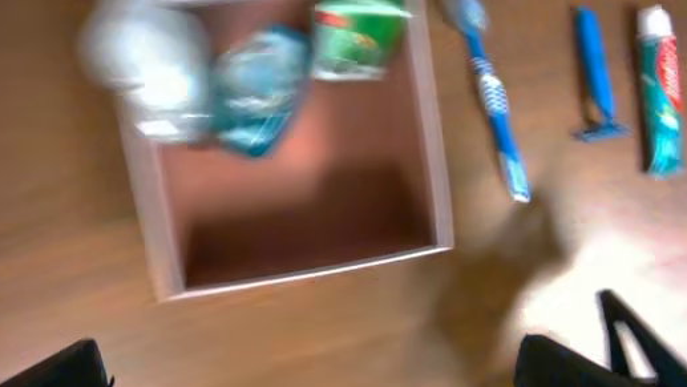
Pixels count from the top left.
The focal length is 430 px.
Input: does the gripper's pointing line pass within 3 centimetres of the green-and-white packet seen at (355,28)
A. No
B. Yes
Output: A.
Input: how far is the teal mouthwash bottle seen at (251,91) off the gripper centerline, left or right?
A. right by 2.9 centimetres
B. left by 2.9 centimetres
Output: B.
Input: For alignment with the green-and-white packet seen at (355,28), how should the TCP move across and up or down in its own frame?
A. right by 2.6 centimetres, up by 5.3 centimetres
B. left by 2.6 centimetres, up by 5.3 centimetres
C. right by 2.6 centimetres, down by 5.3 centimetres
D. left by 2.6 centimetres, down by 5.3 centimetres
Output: A.
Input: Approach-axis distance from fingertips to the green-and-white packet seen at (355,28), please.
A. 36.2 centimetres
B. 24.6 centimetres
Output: B.
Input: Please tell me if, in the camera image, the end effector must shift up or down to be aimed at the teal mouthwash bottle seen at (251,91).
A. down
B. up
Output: B.
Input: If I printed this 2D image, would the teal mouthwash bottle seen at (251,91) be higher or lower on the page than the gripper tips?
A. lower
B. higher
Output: B.
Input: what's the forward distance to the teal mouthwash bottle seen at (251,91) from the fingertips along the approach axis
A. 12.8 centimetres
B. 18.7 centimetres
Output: A.
